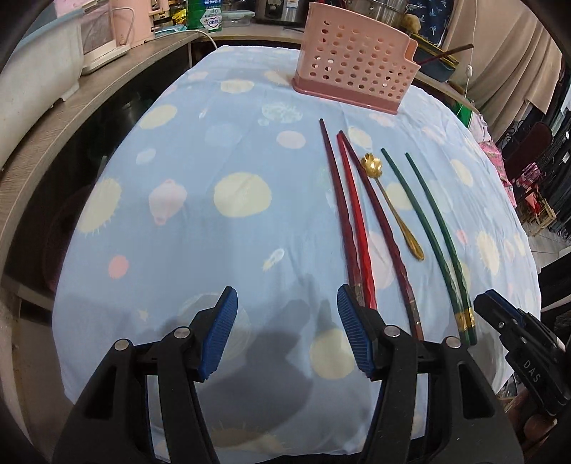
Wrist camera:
Of the surface at (122,228) and the gold spoon at (391,206), the one farther from the camera is the gold spoon at (391,206).
Relative to the camera, the surface at (443,377) sits at a depth of 4.8 centimetres.
Taking depth into account, the red chopsticks at (358,223) and the gold spoon at (391,206) are 4.9 centimetres apart.
